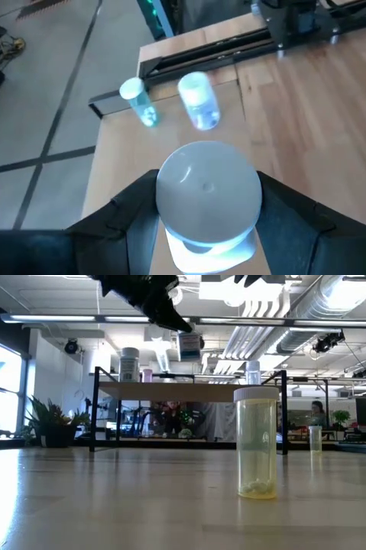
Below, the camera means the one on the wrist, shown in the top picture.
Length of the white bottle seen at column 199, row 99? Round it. 7 centimetres
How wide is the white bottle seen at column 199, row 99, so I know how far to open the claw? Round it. 3 centimetres
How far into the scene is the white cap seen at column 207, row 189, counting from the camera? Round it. 9 centimetres
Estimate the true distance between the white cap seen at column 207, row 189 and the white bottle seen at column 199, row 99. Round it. 17 centimetres
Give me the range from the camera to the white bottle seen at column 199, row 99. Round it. 25 centimetres
